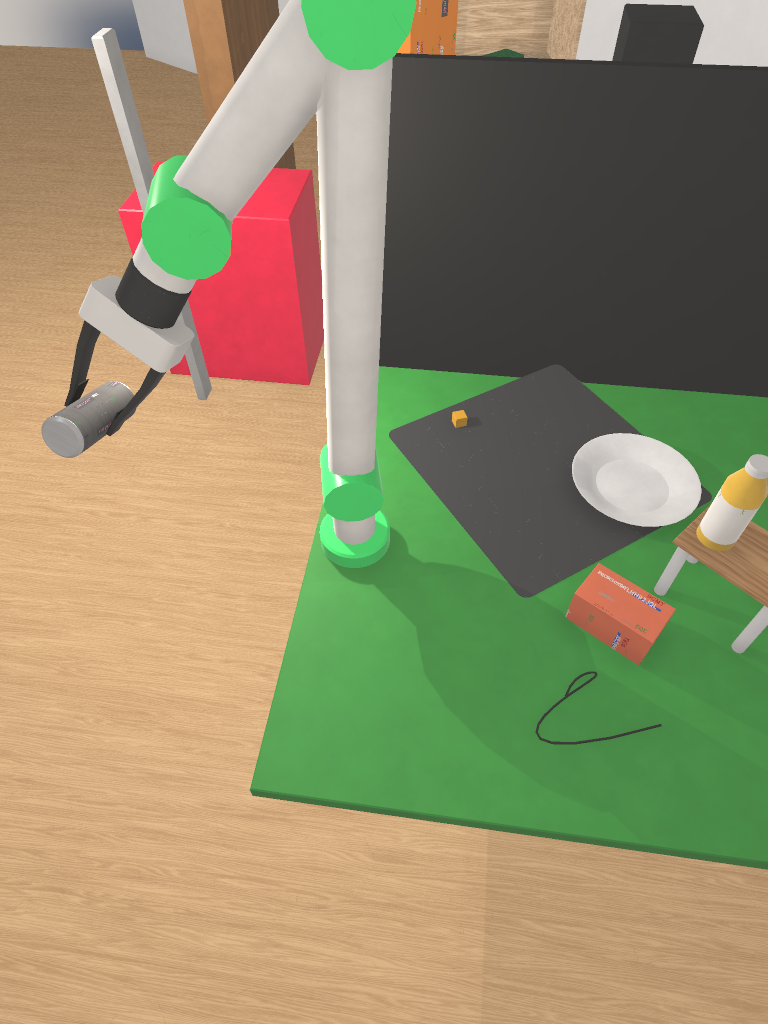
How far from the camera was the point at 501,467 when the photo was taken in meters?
1.193

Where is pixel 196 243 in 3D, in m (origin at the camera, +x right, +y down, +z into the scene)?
(-0.188, -0.269, 0.660)

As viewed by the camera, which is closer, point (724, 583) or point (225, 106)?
point (225, 106)

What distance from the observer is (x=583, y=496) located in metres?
1.115

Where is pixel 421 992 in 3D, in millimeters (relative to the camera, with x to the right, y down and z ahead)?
(73, 930, 1277)

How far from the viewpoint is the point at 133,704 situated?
164.9cm

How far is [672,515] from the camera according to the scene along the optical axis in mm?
1098

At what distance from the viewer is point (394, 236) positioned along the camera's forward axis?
4.506 feet

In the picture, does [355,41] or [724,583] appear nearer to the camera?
[355,41]

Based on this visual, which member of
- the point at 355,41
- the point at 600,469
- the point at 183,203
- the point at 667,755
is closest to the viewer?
the point at 355,41

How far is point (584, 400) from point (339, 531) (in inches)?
23.43

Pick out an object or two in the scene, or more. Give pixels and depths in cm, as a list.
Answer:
- can (85,419): 78.2 cm
- box (619,613): 92.3 cm

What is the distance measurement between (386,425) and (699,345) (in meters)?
0.759

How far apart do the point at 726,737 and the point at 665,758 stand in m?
0.093

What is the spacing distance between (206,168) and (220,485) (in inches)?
61.09

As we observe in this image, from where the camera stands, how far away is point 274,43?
21.28 inches

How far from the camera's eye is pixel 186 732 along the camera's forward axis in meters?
1.603

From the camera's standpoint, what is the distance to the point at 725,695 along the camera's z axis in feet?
3.013
